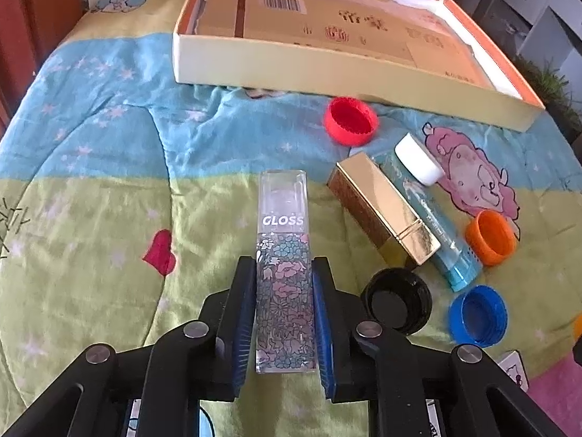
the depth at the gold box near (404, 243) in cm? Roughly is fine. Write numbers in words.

Thirteen centimetres.

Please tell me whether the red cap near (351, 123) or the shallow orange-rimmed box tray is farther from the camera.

The shallow orange-rimmed box tray.

